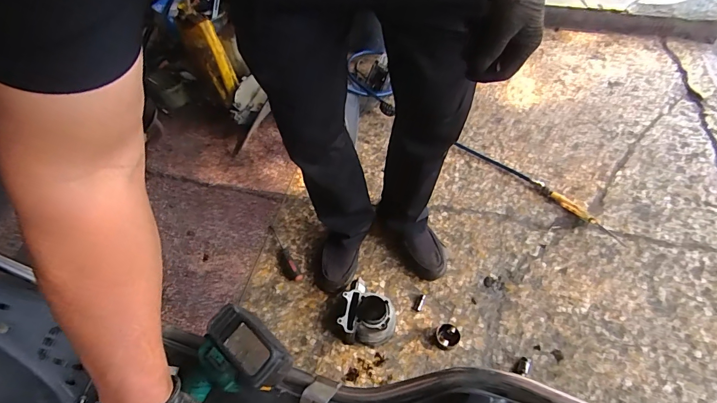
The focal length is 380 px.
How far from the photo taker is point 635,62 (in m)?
1.430

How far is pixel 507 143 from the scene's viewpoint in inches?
47.91

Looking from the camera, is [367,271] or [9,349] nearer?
[9,349]

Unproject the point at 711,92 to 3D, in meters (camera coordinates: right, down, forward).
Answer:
(1.165, -0.361, 1.335)

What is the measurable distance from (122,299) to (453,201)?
0.922m

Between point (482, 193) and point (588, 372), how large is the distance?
0.490 m

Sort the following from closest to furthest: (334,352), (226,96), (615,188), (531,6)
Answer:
(531,6)
(334,352)
(615,188)
(226,96)

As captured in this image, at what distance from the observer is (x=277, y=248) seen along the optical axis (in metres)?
0.985

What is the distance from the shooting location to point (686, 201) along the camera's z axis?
3.529ft

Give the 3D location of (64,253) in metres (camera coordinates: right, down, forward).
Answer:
(-0.204, 0.036, 0.250)

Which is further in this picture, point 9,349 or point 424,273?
point 424,273

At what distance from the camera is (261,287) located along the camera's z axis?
923 mm

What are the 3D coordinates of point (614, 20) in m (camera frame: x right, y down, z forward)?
(0.979, -0.694, 1.530)

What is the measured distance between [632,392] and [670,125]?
86.8cm

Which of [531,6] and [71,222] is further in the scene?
[531,6]

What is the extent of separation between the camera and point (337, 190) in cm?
73.4

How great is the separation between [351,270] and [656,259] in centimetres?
75.3

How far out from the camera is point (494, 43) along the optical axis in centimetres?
41.7

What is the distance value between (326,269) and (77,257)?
0.680 meters

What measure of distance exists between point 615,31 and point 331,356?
1.619m

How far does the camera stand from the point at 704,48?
147.4 cm

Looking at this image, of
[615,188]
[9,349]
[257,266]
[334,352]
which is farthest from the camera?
[615,188]

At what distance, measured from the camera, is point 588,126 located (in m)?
1.249
